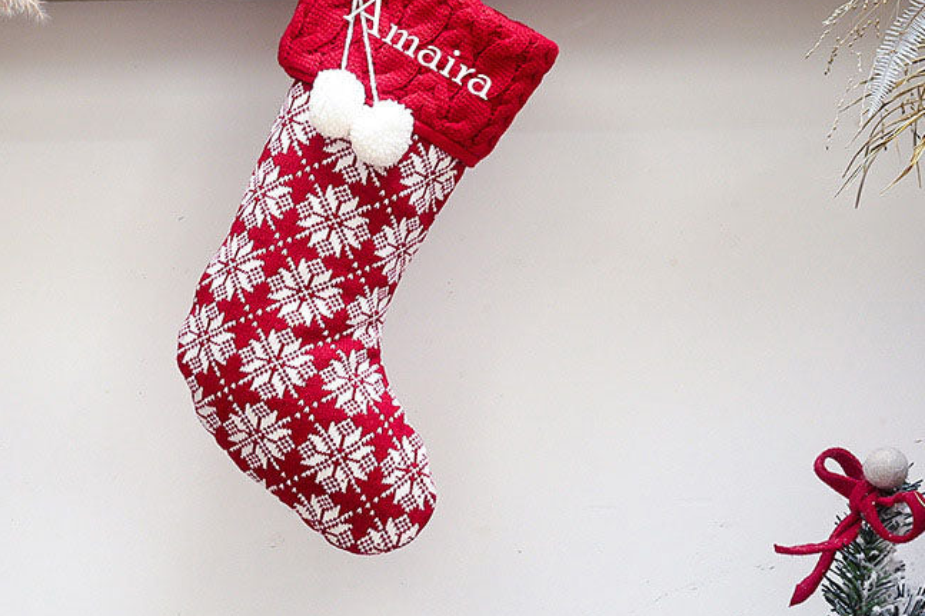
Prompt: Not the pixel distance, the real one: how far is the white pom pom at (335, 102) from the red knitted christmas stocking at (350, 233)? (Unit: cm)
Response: 9.6

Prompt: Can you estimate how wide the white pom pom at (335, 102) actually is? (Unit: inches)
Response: 1.9

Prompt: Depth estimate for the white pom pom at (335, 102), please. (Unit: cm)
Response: 128.5

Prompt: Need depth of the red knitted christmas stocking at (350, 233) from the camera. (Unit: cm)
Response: 130.5

